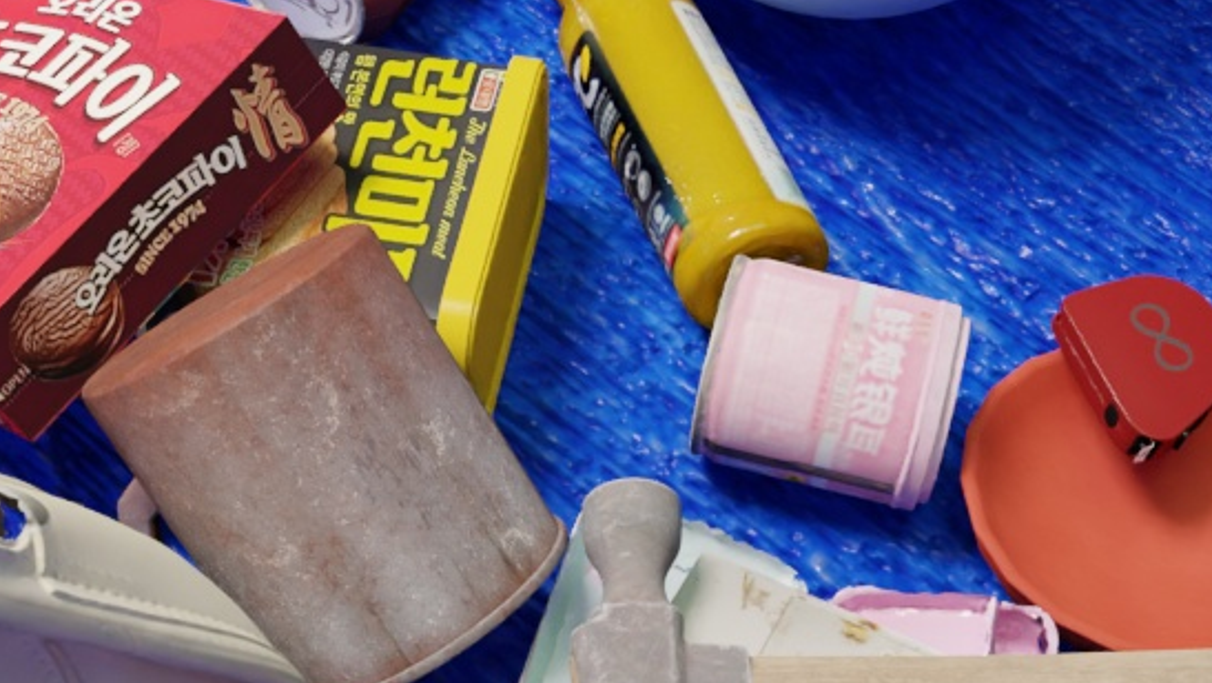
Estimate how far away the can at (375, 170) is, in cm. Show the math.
Edge pixels: (157, 311), (497, 402)
Actual size ≈ 11.2 cm
Apparent size = √((497 − 157)² + (402 − 311)²) = 352 px
Focal length ≈ 2030 px
Distance = focal length × actual size ÷ apparent size = 2030 × 11.2 ÷ 352 = 64.6 cm
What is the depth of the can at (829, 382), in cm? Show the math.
Edge pixels: (706, 352), (953, 412)
Actual size ≈ 8.0 cm
Apparent size = √((953 − 706)² + (412 − 352)²) = 254 px
Distance = focal length × actual size ÷ apparent size = 2030 × 8.0 ÷ 254 = 63.9 cm
